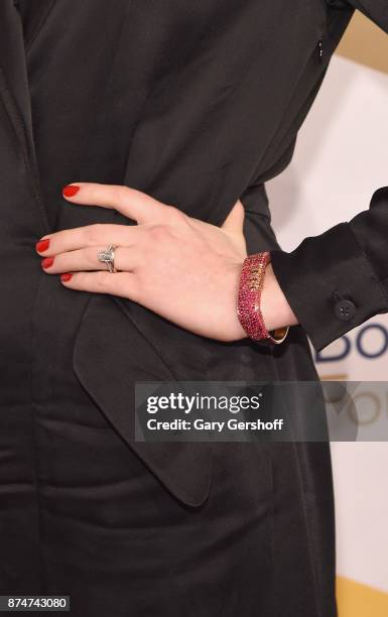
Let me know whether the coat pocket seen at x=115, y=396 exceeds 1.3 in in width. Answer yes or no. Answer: yes
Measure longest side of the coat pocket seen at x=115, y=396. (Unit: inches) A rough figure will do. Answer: about 6 in
